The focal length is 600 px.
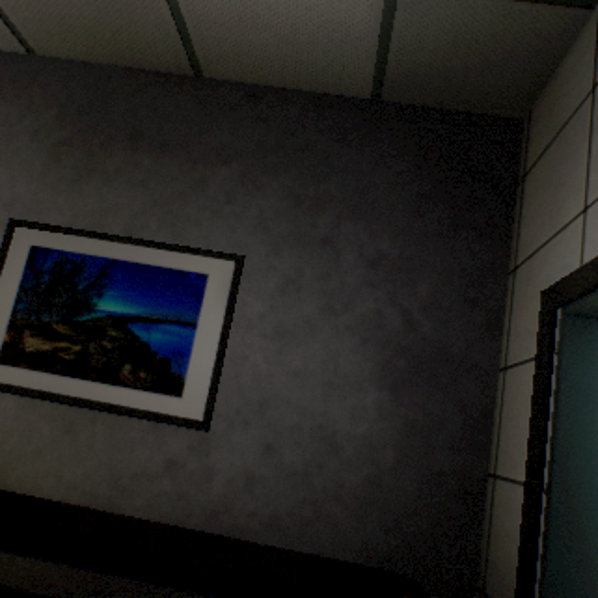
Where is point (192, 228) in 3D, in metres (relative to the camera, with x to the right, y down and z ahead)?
(-0.57, -0.38, 3.15)

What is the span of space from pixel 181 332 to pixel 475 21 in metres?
1.98

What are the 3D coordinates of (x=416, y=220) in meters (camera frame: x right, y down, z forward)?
(0.61, -0.41, 3.10)

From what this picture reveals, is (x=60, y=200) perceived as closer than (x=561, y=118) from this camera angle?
No

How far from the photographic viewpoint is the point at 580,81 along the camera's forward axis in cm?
238

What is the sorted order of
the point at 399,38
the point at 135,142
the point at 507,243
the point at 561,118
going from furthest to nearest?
the point at 135,142 → the point at 507,243 → the point at 399,38 → the point at 561,118

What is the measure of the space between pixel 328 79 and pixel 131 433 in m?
2.08

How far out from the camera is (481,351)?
295cm

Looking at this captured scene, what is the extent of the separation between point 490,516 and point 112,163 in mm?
2601

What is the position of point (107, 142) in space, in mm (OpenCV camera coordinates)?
(-1070, -875, 3273)

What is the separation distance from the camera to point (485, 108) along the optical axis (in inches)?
124

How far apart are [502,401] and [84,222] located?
2.30m

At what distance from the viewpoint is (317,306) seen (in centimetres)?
303

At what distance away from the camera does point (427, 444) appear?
9.42 feet

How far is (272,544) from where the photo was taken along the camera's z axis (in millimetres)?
2809

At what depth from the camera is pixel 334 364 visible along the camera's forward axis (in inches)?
117

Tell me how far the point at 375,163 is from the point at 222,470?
5.77 ft

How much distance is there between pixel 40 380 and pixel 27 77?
176 centimetres

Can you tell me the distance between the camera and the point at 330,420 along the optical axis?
291cm

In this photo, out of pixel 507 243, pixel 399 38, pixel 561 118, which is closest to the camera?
pixel 561 118

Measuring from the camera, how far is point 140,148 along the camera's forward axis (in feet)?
10.7

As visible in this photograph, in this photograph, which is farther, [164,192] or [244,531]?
[164,192]

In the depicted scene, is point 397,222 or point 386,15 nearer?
point 386,15
